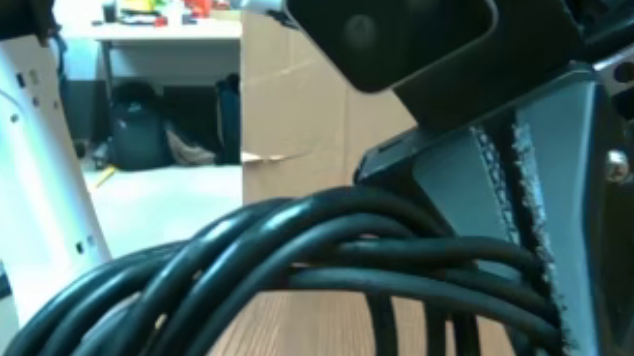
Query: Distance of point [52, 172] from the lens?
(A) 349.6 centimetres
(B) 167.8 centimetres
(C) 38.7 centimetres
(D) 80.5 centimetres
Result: C
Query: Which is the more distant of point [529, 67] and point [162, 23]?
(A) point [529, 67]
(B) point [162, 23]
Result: B
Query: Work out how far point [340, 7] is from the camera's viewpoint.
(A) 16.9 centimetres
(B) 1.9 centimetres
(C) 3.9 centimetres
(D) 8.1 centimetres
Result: A
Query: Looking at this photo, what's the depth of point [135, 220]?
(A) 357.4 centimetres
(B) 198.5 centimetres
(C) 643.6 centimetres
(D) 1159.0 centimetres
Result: A
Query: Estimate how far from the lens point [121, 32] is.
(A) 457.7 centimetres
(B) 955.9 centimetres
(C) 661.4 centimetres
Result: A
